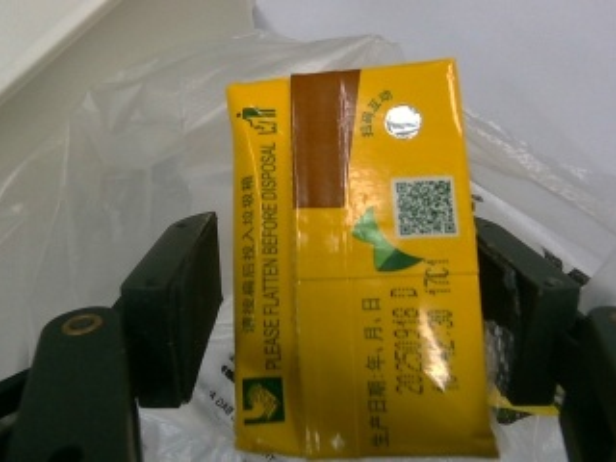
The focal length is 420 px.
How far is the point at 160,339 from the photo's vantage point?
0.069 m

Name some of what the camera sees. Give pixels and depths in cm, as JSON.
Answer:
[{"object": "yellow drink carton", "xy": [362, 260], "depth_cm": 6.5}]

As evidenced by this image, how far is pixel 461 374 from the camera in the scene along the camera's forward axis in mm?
61

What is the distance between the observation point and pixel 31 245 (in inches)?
5.20

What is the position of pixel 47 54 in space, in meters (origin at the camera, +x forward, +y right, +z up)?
(0.110, -0.069, 0.047)

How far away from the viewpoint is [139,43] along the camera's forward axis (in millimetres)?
131

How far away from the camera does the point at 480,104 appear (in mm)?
181

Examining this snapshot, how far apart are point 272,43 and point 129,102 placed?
10.8 centimetres

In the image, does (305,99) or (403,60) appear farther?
(403,60)

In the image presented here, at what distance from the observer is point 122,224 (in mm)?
158

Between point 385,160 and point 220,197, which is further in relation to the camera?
point 220,197

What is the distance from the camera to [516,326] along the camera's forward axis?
7.3 centimetres

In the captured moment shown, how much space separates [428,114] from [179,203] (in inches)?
5.05

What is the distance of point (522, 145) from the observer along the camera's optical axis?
6.93 inches

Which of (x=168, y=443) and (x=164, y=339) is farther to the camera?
(x=168, y=443)

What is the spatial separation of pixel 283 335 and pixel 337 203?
0.073 ft

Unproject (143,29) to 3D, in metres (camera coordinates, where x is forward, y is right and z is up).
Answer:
(0.129, -0.051, 0.062)

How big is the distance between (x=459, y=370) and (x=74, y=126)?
0.117m
